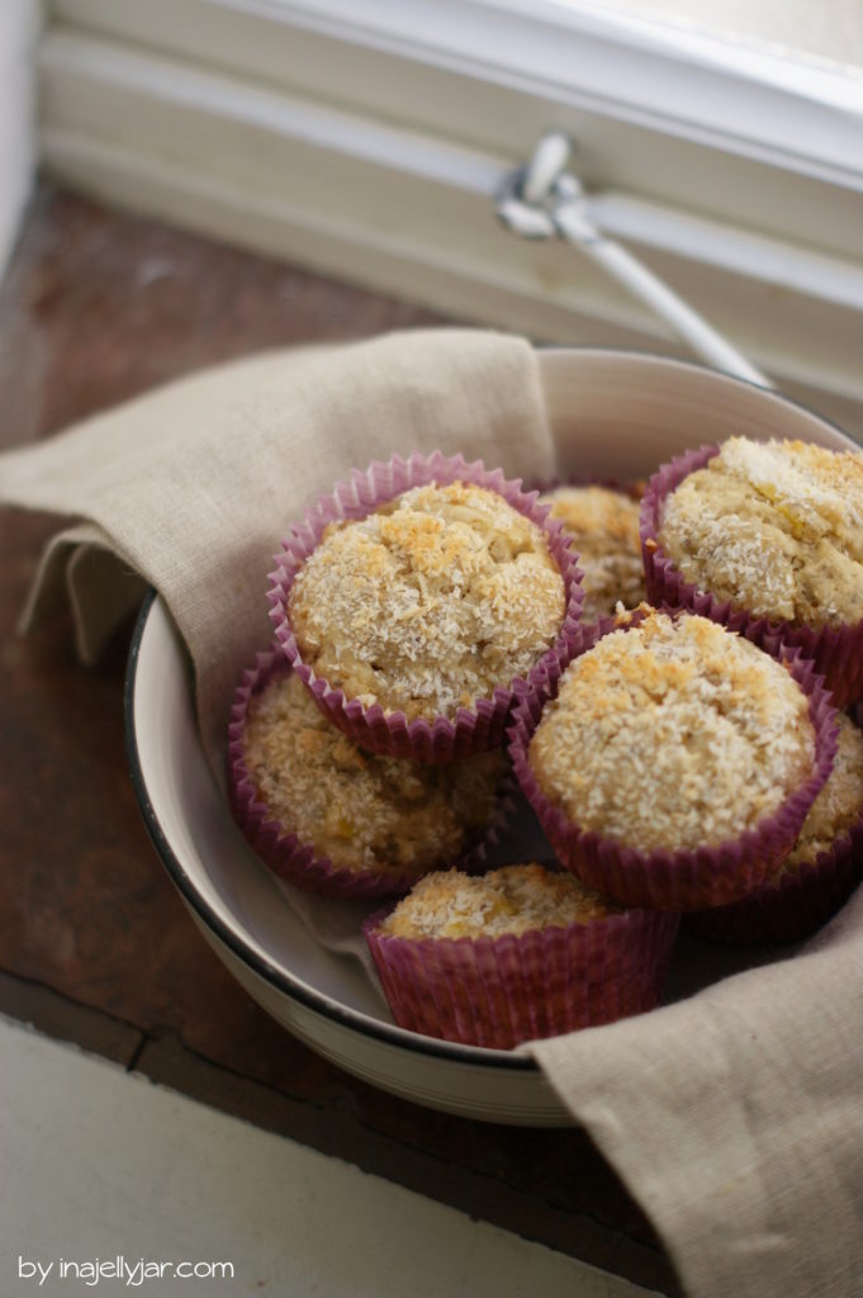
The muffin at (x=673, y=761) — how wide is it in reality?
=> 7.0 centimeters
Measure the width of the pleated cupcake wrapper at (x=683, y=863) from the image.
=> 6.7 centimeters
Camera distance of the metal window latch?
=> 60.2 centimeters
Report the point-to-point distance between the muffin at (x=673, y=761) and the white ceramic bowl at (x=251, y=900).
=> 12.8 centimeters
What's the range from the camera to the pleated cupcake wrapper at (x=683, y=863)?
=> 41.3 centimeters
